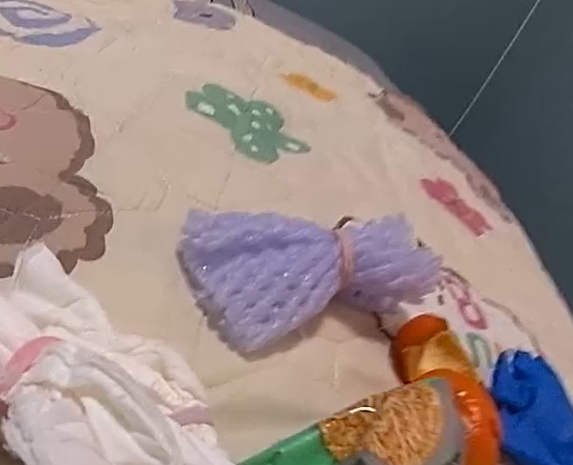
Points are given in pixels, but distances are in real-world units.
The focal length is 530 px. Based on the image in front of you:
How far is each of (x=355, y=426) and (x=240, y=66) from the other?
15.47 inches

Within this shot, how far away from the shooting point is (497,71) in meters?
1.617

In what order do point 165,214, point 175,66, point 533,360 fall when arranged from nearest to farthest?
1. point 165,214
2. point 533,360
3. point 175,66

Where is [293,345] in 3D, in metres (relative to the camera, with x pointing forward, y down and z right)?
(0.222, 0.047, 0.003)

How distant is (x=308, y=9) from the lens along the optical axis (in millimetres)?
1547

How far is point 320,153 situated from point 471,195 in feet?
0.723

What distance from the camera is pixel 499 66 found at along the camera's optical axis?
1.609 metres

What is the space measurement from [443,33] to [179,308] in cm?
163.7

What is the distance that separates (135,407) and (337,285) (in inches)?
5.53

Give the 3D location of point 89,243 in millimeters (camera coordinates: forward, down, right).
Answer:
(203, 3, -78)

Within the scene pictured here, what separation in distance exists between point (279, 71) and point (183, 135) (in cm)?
23.2

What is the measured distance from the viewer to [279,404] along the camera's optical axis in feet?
0.631

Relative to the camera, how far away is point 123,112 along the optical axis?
0.307 metres

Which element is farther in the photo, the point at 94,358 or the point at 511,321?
the point at 511,321

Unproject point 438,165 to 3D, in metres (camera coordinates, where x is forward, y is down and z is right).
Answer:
(0.554, -0.077, 0.165)

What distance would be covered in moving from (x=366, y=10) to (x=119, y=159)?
148.7cm

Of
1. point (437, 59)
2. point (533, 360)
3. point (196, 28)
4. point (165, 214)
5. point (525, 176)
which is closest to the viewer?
point (165, 214)

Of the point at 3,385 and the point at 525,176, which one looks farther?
the point at 525,176

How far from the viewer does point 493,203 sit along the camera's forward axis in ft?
1.933

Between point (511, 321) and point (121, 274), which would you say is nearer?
point (121, 274)

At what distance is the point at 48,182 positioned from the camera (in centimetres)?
22.1

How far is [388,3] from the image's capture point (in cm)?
153.6

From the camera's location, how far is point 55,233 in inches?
7.78
